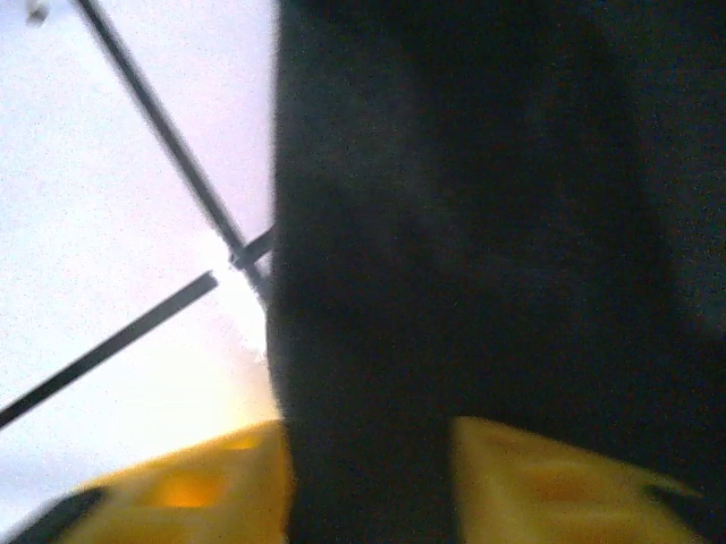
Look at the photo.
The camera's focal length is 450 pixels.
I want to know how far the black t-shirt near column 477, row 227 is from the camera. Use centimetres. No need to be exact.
8cm
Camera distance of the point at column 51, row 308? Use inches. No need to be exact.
4in
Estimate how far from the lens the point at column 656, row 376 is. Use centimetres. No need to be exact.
8cm
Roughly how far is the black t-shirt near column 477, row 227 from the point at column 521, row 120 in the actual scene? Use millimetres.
21mm
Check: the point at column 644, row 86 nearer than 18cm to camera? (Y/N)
Y
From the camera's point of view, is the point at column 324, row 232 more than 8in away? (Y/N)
N
